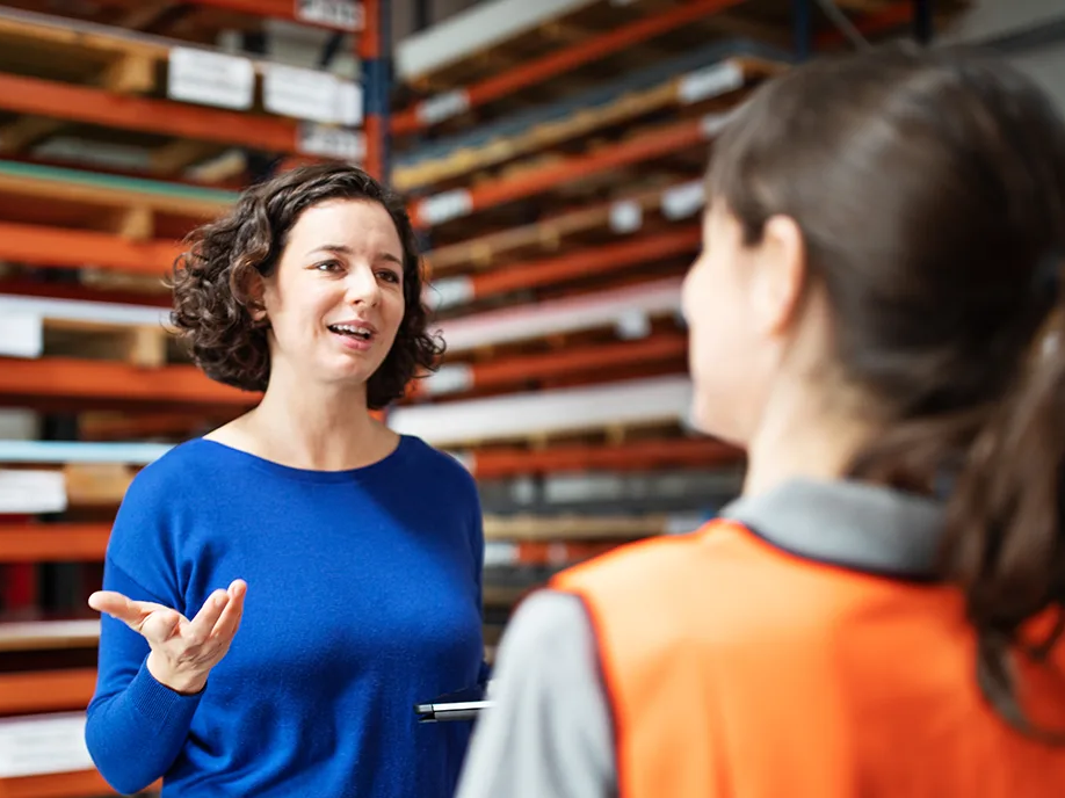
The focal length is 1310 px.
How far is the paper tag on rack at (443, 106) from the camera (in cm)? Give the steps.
Opposite edges: (416, 116), (469, 96)
True span ≈ 29.5 cm
Span in pixels = sqrt((469 - 416)^2 + (116 - 96)^2) = 57 px
Distance from the camera = focal length * true span / span in pixels = 1310 * 29.5 / 57 = 678.0 cm
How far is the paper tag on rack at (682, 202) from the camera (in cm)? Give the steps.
Opposite edges: (660, 200), (703, 200)
True span ≈ 17.9 cm
Span in pixels = 703 - 660 = 43 px
Distance from the camera = focal length * true span / span in pixels = 1310 * 17.9 / 43 = 545.3 cm
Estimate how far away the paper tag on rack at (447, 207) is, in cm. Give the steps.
Opposite edges: (413, 218), (472, 197)
True span ≈ 32.2 cm
Span in pixels = sqrt((472 - 413)^2 + (218 - 197)^2) = 63 px
Distance from the camera = focal length * true span / span in pixels = 1310 * 32.2 / 63 = 669.6 cm
